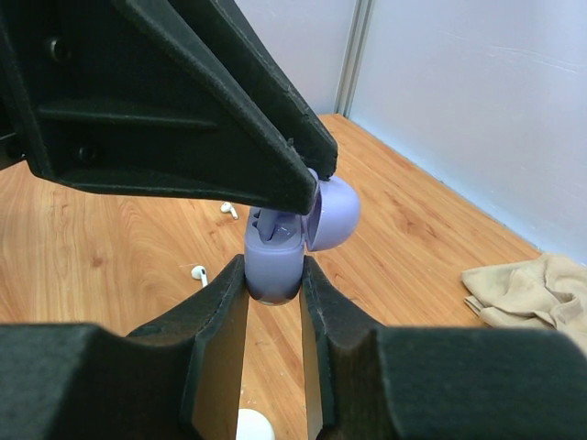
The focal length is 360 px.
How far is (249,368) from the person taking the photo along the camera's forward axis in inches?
13.18

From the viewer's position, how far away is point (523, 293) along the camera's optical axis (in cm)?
40.4

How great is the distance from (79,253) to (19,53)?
0.394m

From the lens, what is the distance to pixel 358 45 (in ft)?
2.715

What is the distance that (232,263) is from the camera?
0.438 feet

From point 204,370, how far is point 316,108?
2.948ft

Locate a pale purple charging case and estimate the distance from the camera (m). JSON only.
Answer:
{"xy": [273, 261], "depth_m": 0.112}

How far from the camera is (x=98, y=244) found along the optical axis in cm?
43.9

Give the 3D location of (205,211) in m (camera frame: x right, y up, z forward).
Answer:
(-0.123, 0.009, 0.518)

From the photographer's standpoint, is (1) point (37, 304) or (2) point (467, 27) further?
(2) point (467, 27)

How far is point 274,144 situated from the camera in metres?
0.099

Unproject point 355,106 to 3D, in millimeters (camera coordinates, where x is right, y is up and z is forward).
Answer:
(163, 279, 896)

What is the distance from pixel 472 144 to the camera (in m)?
0.639

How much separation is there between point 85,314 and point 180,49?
0.356 m

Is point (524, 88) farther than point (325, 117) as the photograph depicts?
No

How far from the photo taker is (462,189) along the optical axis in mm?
677

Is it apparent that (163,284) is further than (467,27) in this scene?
No

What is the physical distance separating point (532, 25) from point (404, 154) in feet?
1.062
